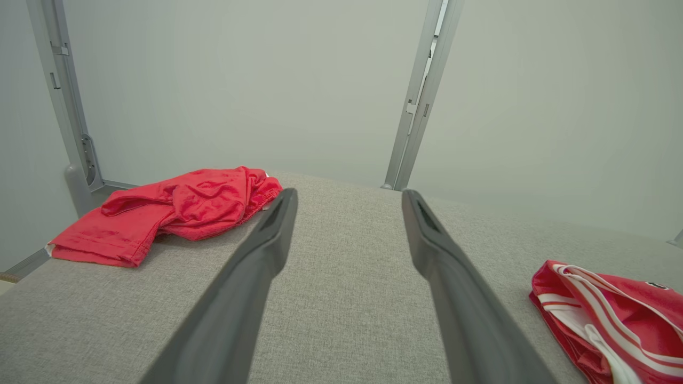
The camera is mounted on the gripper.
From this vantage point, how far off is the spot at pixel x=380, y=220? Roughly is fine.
388 mm
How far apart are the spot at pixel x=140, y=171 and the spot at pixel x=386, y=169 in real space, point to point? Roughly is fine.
835 mm
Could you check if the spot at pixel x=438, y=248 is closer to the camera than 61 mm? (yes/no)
no
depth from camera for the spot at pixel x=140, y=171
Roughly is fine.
880 mm
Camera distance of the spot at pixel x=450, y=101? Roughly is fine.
710 mm
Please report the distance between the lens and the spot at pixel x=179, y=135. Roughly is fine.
817 mm
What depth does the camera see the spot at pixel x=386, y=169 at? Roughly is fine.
812 mm
